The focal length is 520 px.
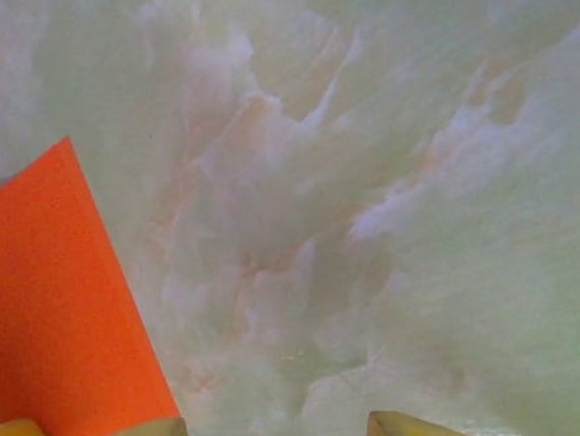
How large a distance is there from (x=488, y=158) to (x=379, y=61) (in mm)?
26

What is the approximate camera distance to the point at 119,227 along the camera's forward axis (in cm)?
15.3

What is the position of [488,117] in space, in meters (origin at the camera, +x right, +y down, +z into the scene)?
(0.032, -0.016, 0.087)

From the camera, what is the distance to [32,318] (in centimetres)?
18.8

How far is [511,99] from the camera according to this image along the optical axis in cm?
8.4

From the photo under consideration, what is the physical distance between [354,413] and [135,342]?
77 mm

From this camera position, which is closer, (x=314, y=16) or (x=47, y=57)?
(x=314, y=16)

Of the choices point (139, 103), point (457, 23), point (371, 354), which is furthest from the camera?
point (139, 103)

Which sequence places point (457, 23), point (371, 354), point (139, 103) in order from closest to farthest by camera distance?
1. point (457, 23)
2. point (371, 354)
3. point (139, 103)

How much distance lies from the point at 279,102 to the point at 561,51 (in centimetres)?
5.3

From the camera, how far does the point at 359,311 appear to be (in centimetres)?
11.0

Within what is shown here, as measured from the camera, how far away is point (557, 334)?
8.8 cm

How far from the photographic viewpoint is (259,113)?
0.114m

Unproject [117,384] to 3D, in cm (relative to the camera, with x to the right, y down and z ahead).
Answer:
(-5.7, 5.5, 16.9)

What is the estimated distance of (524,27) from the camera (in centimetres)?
8.1

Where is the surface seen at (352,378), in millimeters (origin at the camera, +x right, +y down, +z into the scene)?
(14, 35, 115)

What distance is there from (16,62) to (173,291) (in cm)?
9.4

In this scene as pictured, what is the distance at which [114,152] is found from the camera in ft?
0.482

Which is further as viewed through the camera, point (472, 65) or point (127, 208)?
point (127, 208)

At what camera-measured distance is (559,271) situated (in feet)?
0.280

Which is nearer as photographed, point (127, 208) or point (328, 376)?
point (328, 376)

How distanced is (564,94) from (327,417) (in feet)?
0.275

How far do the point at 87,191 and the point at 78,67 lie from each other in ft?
0.120
